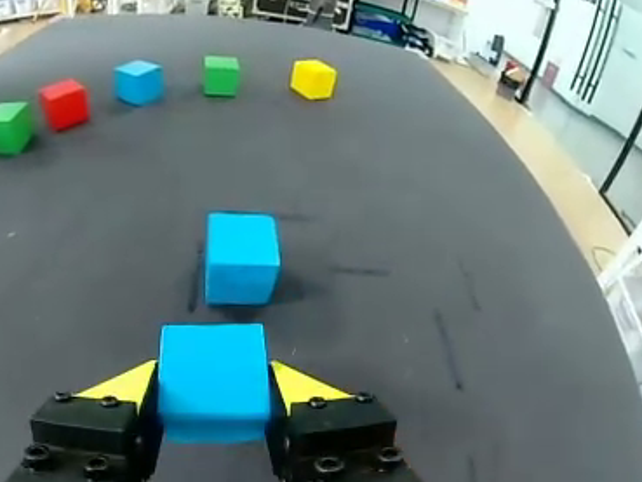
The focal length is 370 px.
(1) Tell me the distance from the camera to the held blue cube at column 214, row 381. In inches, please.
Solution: 3.5in
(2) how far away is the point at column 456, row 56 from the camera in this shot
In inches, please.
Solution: 157.5in
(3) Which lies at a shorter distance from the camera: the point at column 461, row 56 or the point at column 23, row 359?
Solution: the point at column 23, row 359
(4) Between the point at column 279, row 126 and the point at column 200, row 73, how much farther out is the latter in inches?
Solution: 1.8in
